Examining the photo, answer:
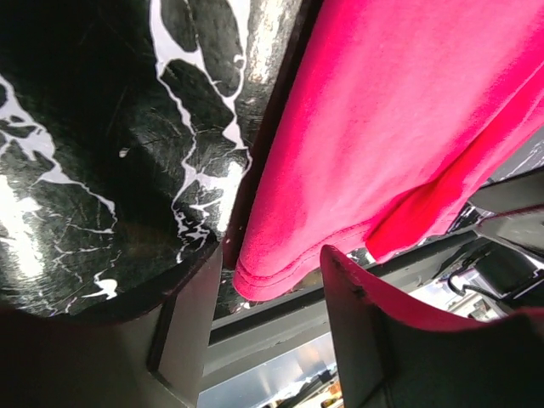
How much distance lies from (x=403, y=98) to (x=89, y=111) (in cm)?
10.6

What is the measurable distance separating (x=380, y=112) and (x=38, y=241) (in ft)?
0.41

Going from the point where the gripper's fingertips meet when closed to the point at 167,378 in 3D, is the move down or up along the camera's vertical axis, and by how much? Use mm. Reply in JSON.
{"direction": "down", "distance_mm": 21}

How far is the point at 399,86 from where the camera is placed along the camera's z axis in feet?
0.39

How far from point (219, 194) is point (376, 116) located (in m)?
0.07

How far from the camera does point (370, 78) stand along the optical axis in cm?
10.7

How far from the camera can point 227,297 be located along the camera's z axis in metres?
0.20

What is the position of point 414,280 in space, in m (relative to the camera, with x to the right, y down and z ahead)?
(0.185, 0.095, 0.431)

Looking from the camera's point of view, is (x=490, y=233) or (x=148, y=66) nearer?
(x=148, y=66)

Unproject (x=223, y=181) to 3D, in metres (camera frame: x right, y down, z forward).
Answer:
(-0.018, -0.009, 0.121)

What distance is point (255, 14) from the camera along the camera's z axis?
0.08 metres

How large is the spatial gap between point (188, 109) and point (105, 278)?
0.08m

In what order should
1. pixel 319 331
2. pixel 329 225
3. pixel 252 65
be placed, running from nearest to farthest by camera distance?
pixel 252 65
pixel 329 225
pixel 319 331

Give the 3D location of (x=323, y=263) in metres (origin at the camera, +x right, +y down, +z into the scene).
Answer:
(0.021, 0.023, 0.139)

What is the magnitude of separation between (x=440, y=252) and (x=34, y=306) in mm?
390

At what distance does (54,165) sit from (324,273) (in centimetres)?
10.1

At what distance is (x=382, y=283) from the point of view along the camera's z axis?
0.10 m

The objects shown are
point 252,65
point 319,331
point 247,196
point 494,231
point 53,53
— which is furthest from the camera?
point 319,331

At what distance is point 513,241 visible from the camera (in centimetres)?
22.4

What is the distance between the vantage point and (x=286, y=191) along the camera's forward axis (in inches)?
5.02

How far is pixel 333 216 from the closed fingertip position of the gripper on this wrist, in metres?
0.04

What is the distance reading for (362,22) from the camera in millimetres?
89

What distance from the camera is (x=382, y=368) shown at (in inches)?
2.51

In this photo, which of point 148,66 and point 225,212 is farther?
point 225,212

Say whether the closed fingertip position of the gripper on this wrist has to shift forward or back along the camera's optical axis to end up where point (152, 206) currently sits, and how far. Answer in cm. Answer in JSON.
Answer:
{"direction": "back", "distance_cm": 3.6}

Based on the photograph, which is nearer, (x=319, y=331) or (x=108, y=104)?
(x=108, y=104)

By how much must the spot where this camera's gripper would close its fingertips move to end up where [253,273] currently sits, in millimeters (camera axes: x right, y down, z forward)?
(-7, 12, 10)
